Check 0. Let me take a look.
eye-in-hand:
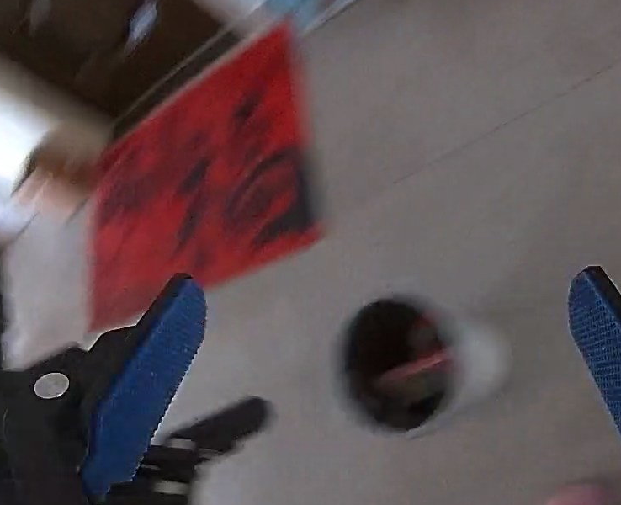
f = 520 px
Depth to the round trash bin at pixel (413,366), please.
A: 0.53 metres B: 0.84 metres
B: 0.84 metres
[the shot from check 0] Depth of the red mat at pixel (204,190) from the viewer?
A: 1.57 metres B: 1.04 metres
A: 1.57 metres
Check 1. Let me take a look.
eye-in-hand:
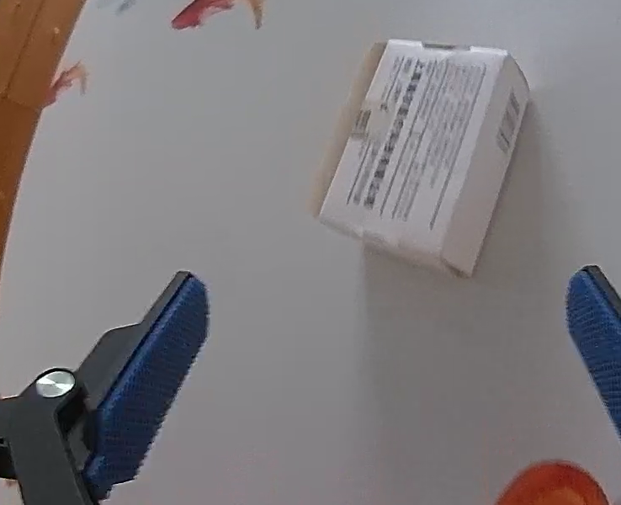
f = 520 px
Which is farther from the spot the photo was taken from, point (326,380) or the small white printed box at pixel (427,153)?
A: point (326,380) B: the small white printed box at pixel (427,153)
A: point (326,380)
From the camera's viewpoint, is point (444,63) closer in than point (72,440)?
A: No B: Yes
A: No
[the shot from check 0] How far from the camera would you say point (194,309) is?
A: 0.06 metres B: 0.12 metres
B: 0.12 metres
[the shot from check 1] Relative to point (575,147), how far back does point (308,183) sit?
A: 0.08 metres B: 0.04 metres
A: 0.08 metres
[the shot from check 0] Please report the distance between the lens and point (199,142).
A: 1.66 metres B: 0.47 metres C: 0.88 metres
A: 1.66 metres
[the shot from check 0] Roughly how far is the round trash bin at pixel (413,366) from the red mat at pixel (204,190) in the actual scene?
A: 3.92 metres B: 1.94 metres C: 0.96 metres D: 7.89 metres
C: 0.96 metres
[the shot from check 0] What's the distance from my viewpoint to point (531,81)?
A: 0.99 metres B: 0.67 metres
A: 0.99 metres
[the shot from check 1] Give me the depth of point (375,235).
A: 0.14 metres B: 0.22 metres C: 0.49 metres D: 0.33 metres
B: 0.22 metres
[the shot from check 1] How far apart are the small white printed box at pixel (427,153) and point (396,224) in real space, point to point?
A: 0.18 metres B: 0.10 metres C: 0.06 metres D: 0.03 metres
D: 0.03 metres
